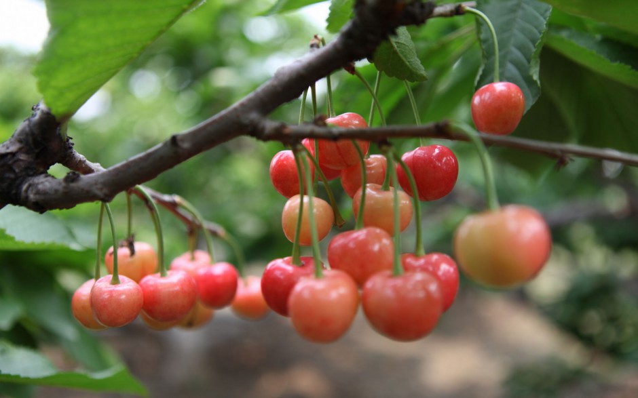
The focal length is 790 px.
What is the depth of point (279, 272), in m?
0.229
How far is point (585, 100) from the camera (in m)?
0.345
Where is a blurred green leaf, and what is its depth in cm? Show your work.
Pixel: (400, 57)
Opposite edges: (385, 41), (419, 81)
Apparent size = sqrt((419 - 385)**2 + (81 - 41)**2) = 52 px
True size ~ 1.6 cm
Distance = focal length * true size / apparent size = 790 * 1.6 / 52 = 24.3 cm
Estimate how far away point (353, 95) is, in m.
0.340
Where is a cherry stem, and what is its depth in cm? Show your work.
Pixel: (313, 221)
Opposite edges: (306, 152), (318, 276)
Apparent size = sqrt((318 - 306)**2 + (276 - 152)**2) = 125 px
True size ~ 3.3 cm
Distance = focal length * true size / apparent size = 790 * 3.3 / 125 = 20.9 cm
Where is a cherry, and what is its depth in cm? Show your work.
Pixel: (503, 245)
Opposite edges: (454, 255), (550, 236)
Apparent size = sqrt((550 - 454)**2 + (255 - 236)**2) = 98 px
True size ~ 2.4 cm
Distance = focal length * true size / apparent size = 790 * 2.4 / 98 = 19.3 cm
